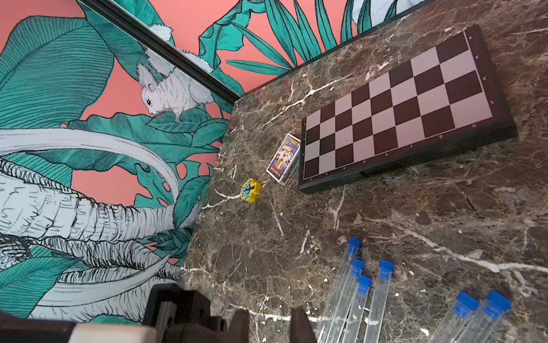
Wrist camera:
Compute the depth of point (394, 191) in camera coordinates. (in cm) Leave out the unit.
35.3

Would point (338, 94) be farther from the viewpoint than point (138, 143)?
No

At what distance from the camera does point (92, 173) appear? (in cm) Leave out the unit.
62.2

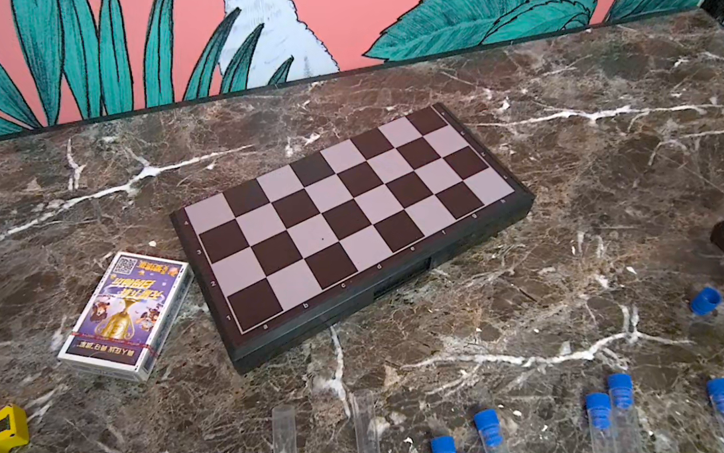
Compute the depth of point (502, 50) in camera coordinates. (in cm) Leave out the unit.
58.6

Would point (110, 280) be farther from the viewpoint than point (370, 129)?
No

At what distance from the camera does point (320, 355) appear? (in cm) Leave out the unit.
33.5

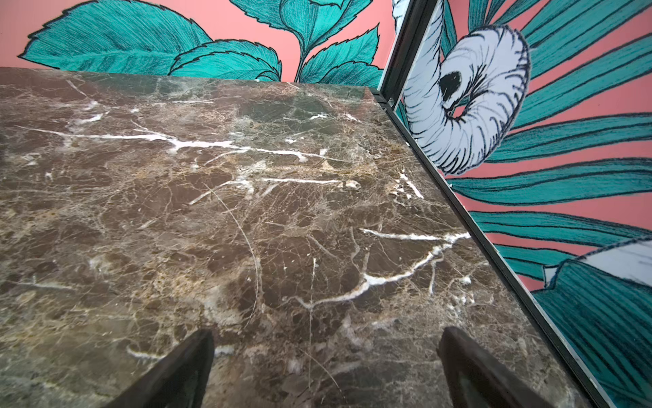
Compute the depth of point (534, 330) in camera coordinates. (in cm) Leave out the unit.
18.8

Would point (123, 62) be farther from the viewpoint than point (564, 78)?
Yes

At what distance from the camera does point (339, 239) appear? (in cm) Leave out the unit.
20.7

